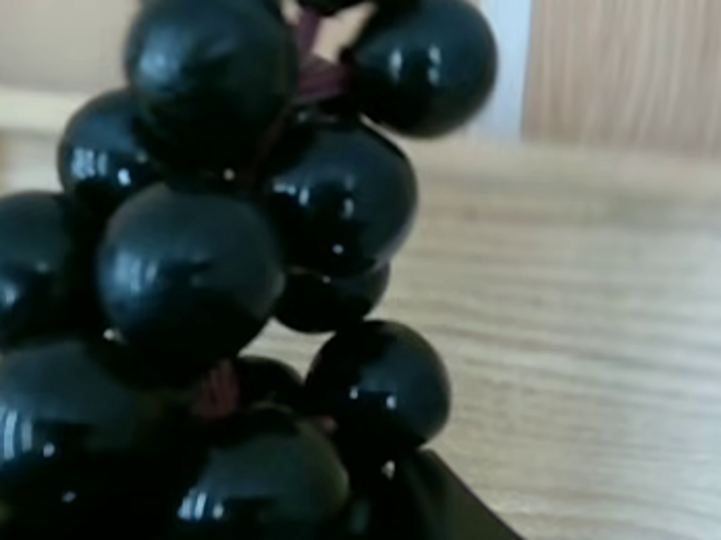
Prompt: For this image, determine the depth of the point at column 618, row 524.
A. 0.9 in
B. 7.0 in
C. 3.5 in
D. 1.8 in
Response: B.

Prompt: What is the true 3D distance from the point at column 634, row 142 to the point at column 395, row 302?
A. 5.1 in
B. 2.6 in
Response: B.

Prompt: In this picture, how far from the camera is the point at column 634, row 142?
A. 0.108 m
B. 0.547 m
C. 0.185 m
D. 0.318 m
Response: C.

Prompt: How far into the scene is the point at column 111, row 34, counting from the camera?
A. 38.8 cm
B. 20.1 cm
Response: B.

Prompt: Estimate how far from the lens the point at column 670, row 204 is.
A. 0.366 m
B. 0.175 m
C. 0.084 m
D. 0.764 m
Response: B.

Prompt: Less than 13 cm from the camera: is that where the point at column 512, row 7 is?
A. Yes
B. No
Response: B.

